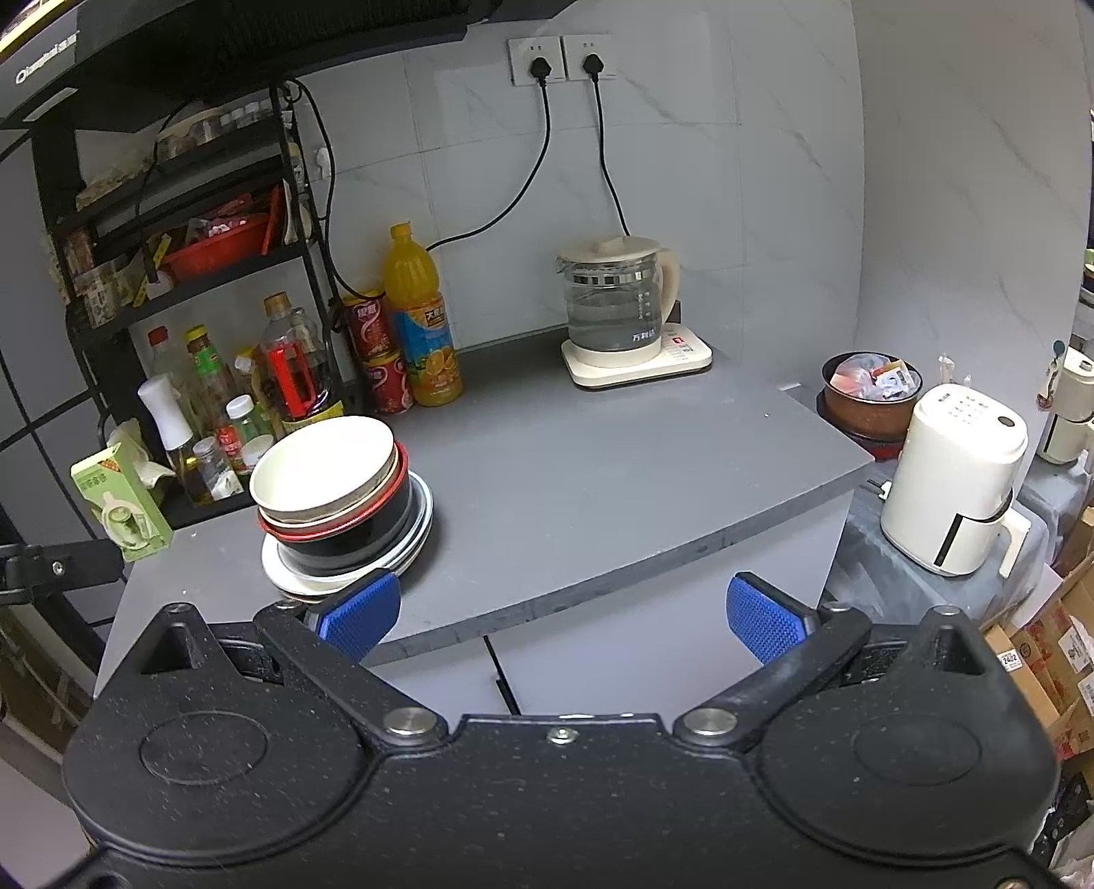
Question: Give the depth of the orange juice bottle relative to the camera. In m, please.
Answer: About 0.674 m

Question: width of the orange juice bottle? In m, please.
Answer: About 0.080 m

